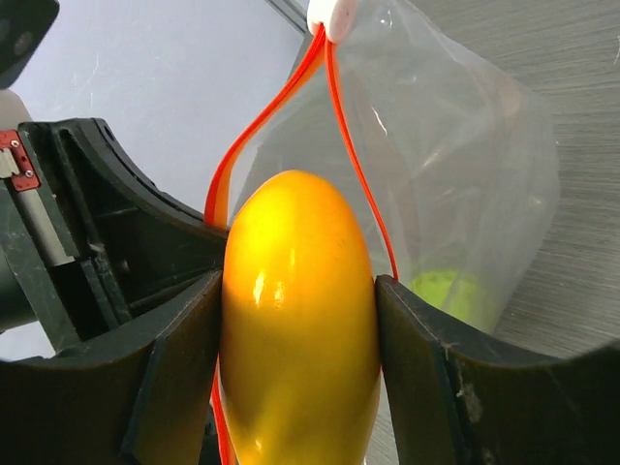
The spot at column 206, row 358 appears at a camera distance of 12.0 centimeters.
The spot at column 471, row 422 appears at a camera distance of 6.5 centimeters.
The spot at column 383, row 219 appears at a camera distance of 46.7 centimeters.
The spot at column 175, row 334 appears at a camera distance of 9.2 centimeters.
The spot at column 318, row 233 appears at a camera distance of 12.3 centimeters.
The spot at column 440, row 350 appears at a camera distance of 7.9 centimeters.
